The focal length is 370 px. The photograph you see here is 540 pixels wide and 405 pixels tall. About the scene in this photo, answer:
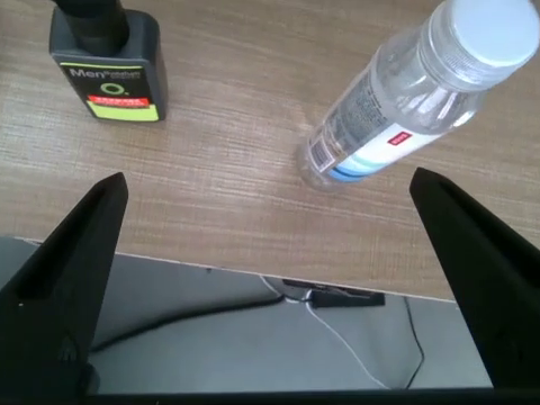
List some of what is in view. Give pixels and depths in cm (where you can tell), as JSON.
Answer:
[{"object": "dark bottle", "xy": [105, 68], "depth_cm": 22.3}, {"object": "water bottle", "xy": [408, 96]}]

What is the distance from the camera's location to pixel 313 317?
1.032 meters

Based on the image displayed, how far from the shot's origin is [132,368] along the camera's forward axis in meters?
0.916

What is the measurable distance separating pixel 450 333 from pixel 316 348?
40.8 centimetres

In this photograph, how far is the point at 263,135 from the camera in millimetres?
342

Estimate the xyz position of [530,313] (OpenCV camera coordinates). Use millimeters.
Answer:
(51, 22, 77)

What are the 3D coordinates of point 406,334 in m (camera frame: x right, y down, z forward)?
(0.387, 0.378, 1.082)

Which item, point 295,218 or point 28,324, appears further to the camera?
point 295,218

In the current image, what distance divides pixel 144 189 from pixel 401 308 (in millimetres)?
975

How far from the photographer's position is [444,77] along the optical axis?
0.560ft

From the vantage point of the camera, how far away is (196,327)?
964 mm

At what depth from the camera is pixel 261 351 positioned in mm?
984

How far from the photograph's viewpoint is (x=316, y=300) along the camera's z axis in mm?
1044

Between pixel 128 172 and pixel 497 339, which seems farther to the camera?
pixel 128 172

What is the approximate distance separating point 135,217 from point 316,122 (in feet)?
0.622

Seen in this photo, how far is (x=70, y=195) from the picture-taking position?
29.4cm

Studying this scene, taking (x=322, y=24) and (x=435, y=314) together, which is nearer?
(x=322, y=24)

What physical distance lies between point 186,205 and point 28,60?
191 millimetres
